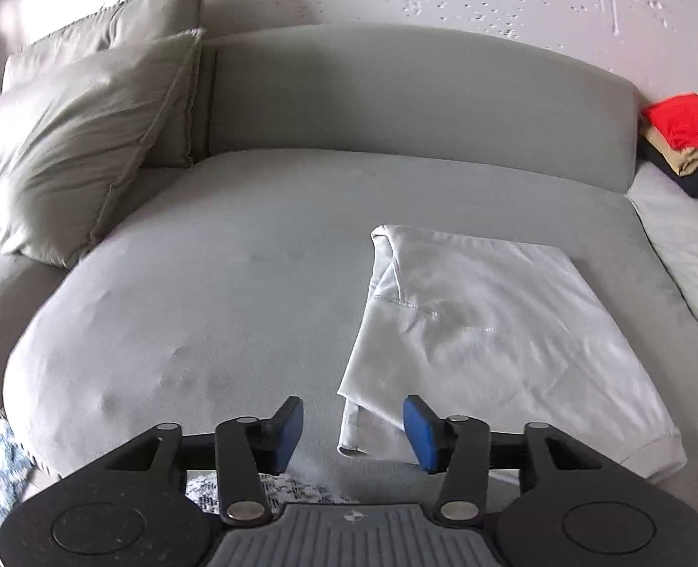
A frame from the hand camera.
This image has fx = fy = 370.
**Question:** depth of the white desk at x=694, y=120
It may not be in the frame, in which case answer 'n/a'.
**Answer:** n/a

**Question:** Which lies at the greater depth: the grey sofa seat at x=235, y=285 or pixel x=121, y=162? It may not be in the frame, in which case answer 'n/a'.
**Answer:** Pixel x=121, y=162

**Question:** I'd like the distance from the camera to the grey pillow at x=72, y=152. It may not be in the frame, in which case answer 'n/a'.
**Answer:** Approx. 0.422m

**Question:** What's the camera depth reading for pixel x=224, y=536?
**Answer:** Approx. 0.050m

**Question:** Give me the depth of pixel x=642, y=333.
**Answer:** Approx. 0.254m

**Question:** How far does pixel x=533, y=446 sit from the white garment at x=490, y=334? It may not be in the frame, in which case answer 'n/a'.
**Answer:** Approx. 0.182m

